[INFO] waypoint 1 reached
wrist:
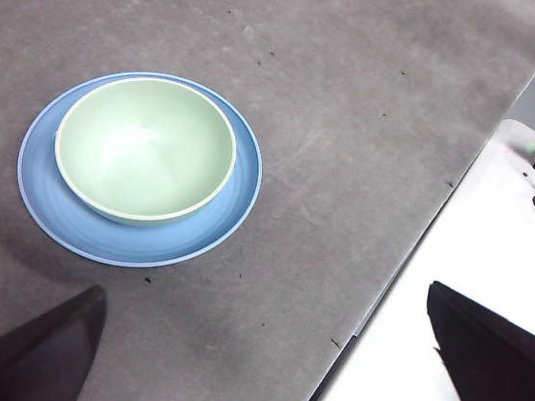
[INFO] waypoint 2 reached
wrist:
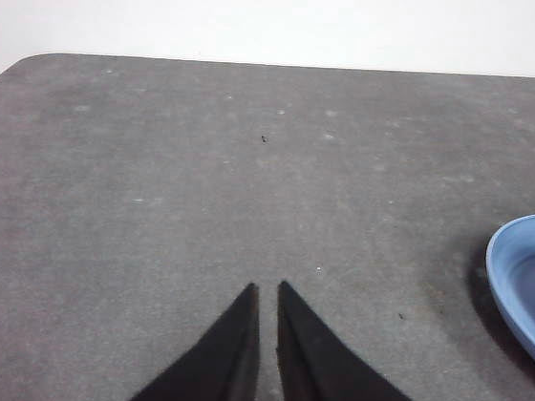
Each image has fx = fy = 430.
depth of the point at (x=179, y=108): 20.6 inches
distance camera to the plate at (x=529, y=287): 12.1 inches
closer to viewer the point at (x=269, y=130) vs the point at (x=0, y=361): the point at (x=0, y=361)
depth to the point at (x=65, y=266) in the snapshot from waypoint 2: 11.5 inches
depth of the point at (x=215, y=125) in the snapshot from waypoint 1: 15.4 inches
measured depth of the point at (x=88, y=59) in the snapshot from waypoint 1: 17.7 inches
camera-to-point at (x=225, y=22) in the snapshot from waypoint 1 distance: 20.3 inches
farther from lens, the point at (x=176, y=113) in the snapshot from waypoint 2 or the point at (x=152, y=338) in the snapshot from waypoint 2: the point at (x=176, y=113) in the snapshot from waypoint 2
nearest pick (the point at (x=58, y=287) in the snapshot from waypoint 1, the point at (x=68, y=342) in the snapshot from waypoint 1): the point at (x=68, y=342) in the snapshot from waypoint 1
